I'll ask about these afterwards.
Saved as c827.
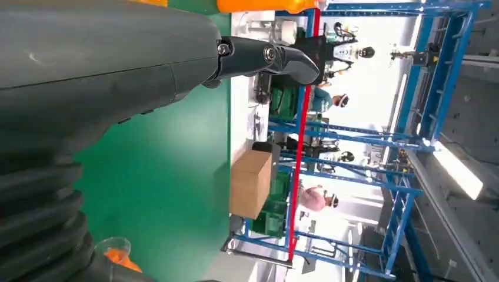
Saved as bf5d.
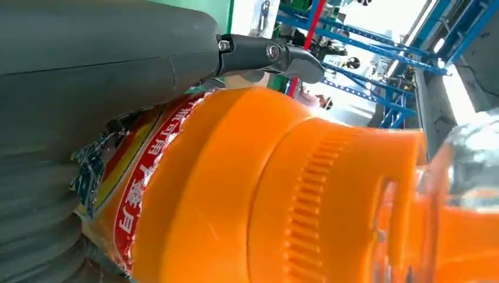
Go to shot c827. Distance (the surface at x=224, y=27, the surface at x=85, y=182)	58.0 centimetres
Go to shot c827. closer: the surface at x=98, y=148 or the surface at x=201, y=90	the surface at x=98, y=148
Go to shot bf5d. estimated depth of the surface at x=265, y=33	121.5 centimetres
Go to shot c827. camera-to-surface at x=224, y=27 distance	75.0 centimetres
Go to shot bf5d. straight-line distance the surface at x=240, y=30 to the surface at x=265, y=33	33.8 centimetres
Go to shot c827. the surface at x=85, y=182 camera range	36.8 centimetres
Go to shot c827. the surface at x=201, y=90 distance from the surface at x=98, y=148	34.9 centimetres
